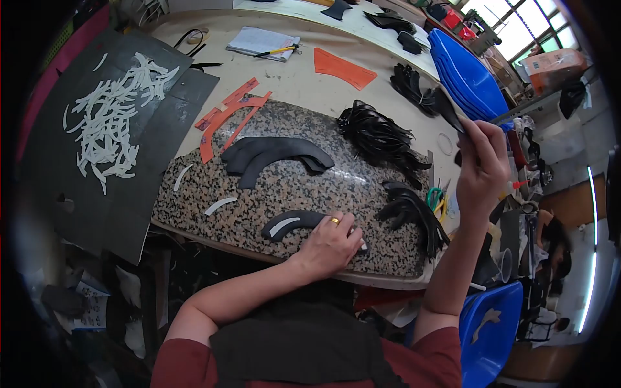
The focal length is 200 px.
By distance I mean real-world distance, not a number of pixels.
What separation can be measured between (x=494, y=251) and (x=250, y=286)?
85.4 centimetres

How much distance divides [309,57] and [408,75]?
328 mm

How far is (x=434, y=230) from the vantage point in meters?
0.44

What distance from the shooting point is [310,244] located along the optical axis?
330 millimetres

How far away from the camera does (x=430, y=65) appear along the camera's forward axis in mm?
552

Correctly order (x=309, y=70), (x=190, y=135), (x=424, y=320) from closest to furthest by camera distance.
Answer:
(x=424, y=320), (x=190, y=135), (x=309, y=70)

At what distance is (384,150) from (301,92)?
0.873 feet

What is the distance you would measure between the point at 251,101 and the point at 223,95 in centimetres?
8.8

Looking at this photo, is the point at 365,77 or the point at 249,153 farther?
the point at 365,77

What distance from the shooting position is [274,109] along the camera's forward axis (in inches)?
17.05

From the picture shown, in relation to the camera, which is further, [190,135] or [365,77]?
[365,77]

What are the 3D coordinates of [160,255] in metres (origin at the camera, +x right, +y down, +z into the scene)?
(-0.720, 0.271, 0.665)

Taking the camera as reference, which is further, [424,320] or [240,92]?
[240,92]

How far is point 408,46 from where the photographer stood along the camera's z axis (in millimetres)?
504

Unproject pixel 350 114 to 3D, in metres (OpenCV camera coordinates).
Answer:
(0.076, -0.193, 0.441)

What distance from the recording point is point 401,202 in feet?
1.45

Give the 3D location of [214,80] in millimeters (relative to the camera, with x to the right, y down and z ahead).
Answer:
(-280, -311, 419)

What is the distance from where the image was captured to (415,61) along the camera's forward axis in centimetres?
52.3

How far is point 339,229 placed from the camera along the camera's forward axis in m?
0.33

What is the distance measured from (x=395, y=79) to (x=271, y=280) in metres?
0.67

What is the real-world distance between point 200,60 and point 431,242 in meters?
0.82

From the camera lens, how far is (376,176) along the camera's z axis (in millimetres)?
460

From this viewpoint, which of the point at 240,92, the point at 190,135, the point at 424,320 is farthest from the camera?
the point at 240,92
